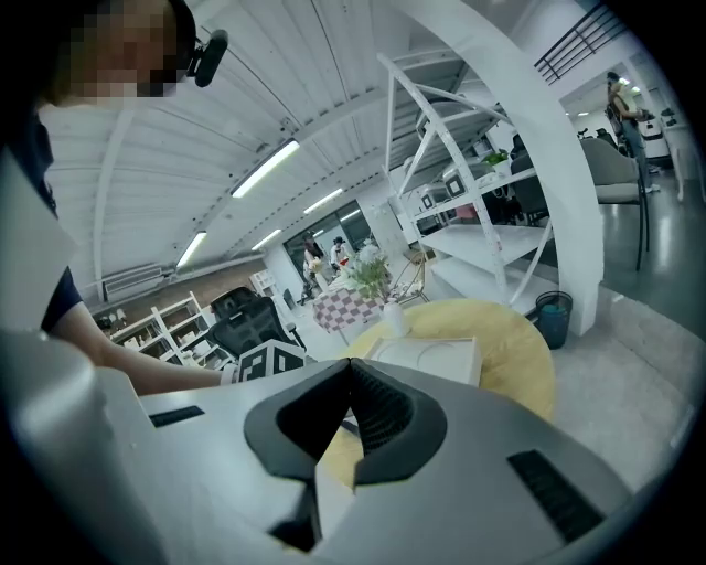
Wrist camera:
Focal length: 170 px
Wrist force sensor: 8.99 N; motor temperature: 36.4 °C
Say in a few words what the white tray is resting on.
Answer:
The round yellow table
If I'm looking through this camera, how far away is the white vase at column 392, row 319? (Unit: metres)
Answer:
0.50
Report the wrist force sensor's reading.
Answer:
8.99 N
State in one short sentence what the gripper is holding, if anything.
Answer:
The gripper does not appear to be holding anything.
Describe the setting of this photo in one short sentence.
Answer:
It is a large indoor workspace with white shelving, chairs and tables under long ceiling lights.
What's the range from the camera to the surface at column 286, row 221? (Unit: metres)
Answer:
4.55
